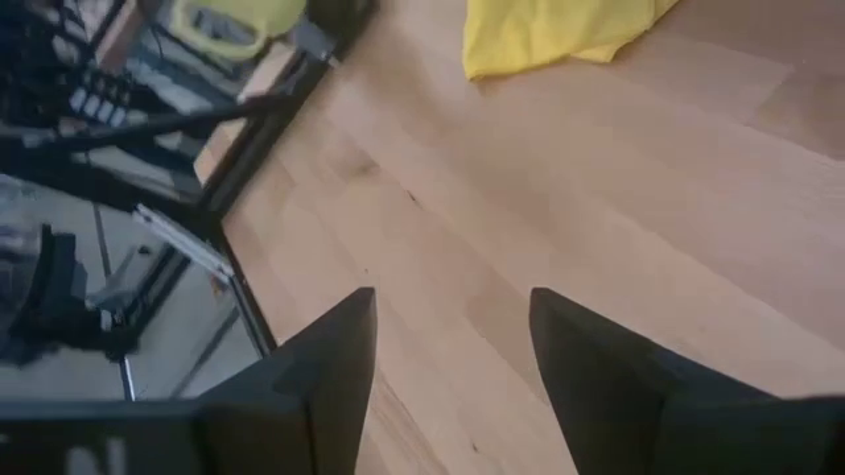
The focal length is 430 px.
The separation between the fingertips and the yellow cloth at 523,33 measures 375 mm.
